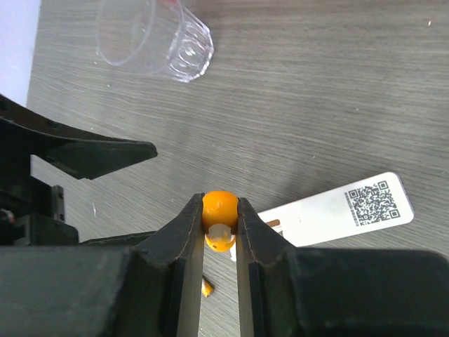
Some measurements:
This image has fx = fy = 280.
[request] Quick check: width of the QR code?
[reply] 2.7 centimetres
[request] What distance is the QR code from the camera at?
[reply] 18.5 centimetres
